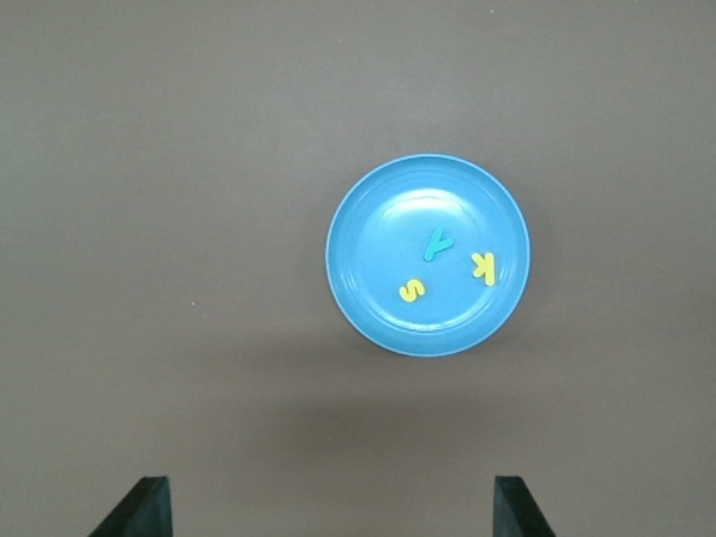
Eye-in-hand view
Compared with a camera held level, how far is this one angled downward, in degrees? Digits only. 84
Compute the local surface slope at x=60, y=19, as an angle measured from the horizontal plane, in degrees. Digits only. 0
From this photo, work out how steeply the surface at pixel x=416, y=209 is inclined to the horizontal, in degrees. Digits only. 1
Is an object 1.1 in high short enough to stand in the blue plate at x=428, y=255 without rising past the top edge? no
